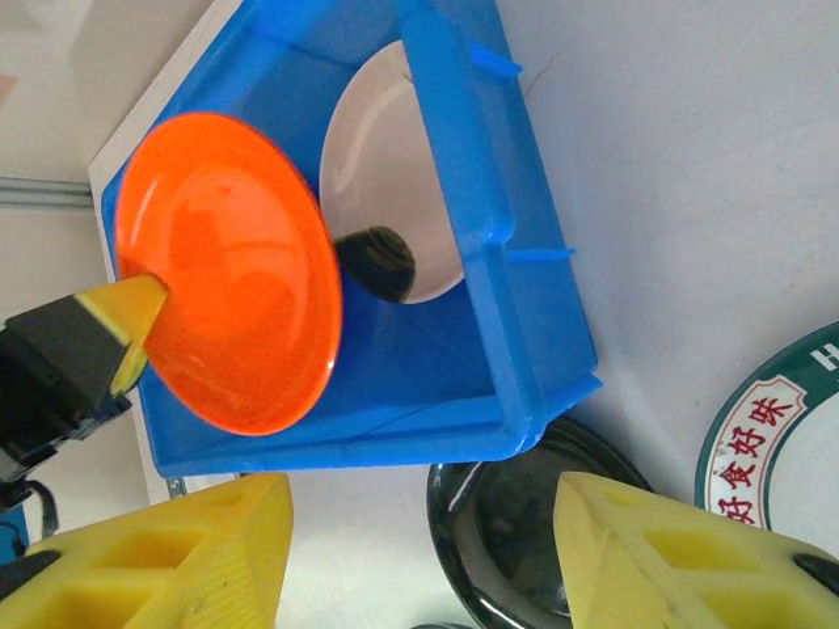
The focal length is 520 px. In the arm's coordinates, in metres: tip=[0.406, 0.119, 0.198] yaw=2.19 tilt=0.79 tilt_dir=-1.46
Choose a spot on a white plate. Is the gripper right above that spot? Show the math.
White plate: pixel (380, 182)
Going straight down, the gripper lands at: (691, 356)
Gap right in the picture ≈ -0.186 m
Gap up in the picture ≈ 0.090 m
Picture right, in the arm's axes = (cos(yaw), sin(yaw)) = (cos(2.19), sin(2.19)) = (-0.580, 0.814)
Picture up, in the arm's axes = (-sin(yaw), cos(yaw)) = (-0.814, -0.580)
Move = gap right × picture right + gap up × picture up = -0.186 × (-0.580, 0.814) + 0.090 × (-0.814, -0.580) = (0.035, -0.204) m
Target = tip + move = (0.406, 0.119) + (0.035, -0.204) = (0.441, -0.085) m
Distance to move = √(0.035² + (-0.204)²) = 0.207 m
Lined up (within 0.02 m)? 0.207 ≥ 0.02, so no
